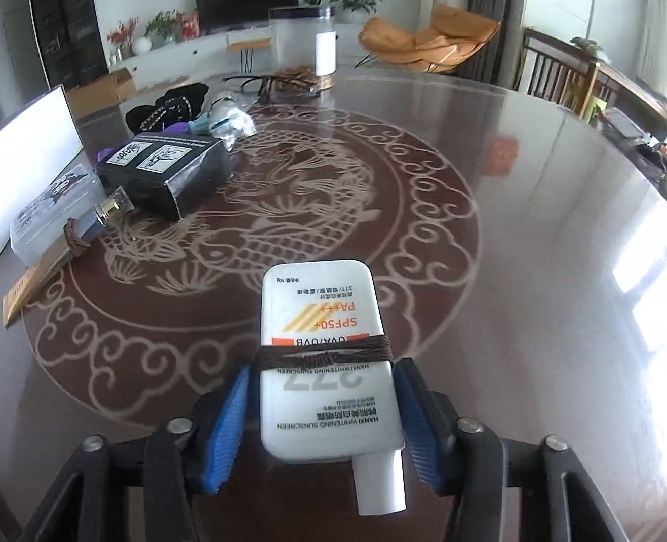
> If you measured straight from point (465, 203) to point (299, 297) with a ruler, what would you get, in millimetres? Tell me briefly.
Measured point to point, point (465, 203) and point (299, 297) are 147 millimetres apart.
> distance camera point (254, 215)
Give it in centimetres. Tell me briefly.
Point (254, 215) has a depth from the camera of 19.3 centimetres.
